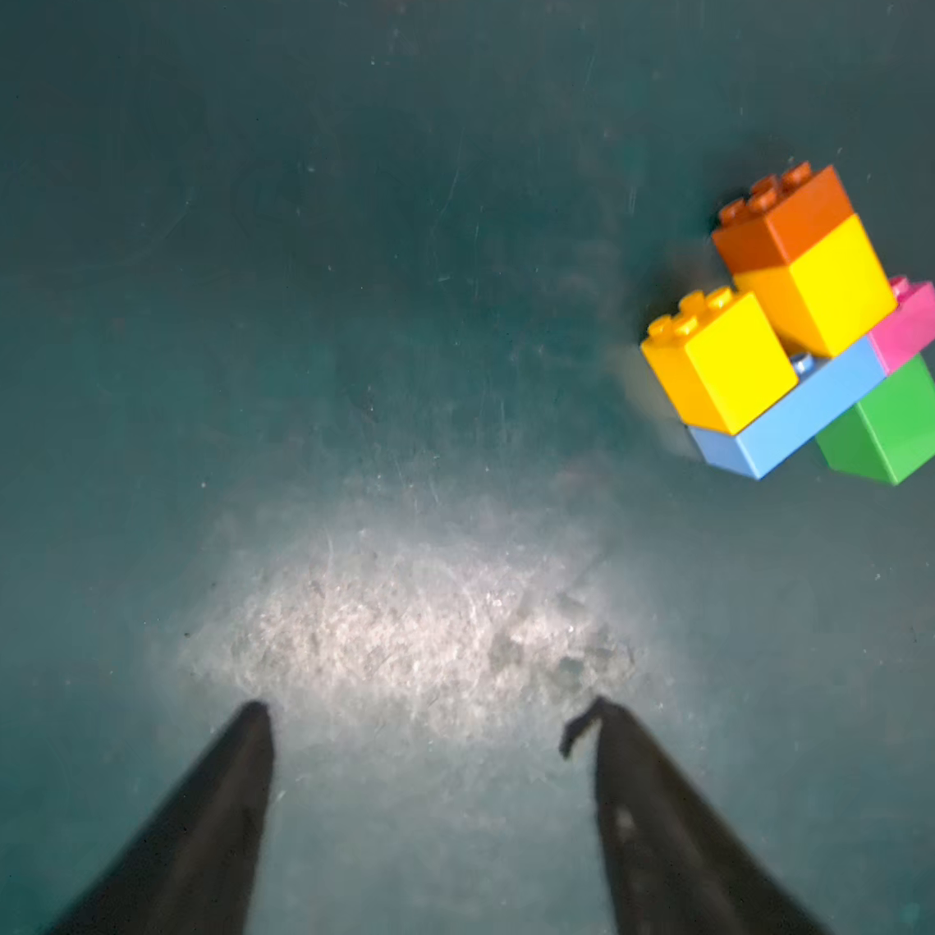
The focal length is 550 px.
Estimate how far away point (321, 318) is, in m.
0.21
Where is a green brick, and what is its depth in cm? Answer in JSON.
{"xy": [891, 433], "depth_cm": 21.4}
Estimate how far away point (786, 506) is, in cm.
24.3
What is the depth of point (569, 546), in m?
0.23
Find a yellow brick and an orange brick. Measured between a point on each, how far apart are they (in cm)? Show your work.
Yellow brick: at (711, 348), depth ≈ 19.9 cm
Orange brick: at (798, 204), depth ≈ 19.4 cm
Difference in the image plane ≈ 5.5 cm
Depth difference = 19.9 - 19.4 = 0.5 cm
Distance = √(difference in the image plane² + depth difference²) = √(5.5² + 0.5²) = 5.5 cm
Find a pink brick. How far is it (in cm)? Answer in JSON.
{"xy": [918, 321], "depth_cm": 20.1}
